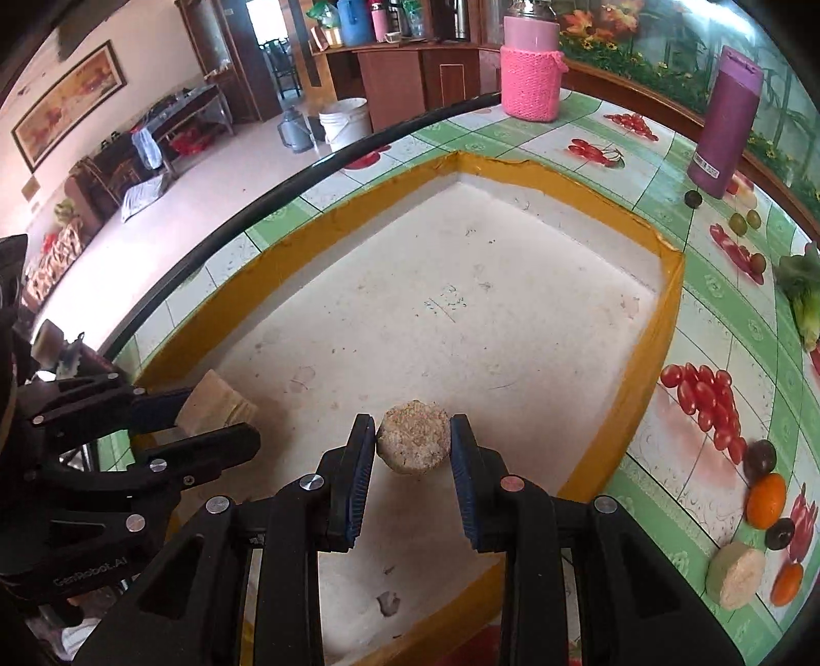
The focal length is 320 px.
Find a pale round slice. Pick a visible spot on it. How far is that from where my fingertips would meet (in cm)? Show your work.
Where the fingertips would meet: pixel (409, 428), depth ≈ 12.9 cm
Pale round slice: pixel (414, 431), depth ≈ 11.4 cm
Forward = object depth - fingertip depth = 11.4 - 12.9 = -1.5 cm
Right of the fingertips ≈ 0.2 cm
Down from the fingertips ≈ -0.3 cm
Straight-line distance = √(forward² + right² + down²) = √((-1.5)² + 0.2² + (-0.3)²) = 1.5 cm
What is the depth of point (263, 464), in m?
0.14
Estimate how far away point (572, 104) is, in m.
0.34
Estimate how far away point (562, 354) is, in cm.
15.1
